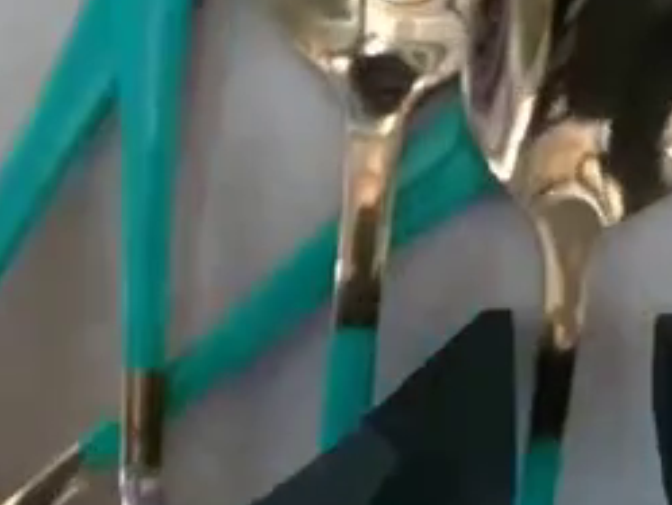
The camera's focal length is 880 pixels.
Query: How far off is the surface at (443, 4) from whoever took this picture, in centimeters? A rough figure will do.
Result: 10 cm
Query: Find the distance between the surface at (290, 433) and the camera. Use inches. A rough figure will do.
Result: 4 in
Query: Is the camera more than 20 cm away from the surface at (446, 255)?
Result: no
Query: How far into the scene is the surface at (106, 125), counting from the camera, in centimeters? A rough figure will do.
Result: 11 cm
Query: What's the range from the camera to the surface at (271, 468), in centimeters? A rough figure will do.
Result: 11 cm
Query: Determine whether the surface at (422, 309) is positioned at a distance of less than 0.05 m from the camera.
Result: no
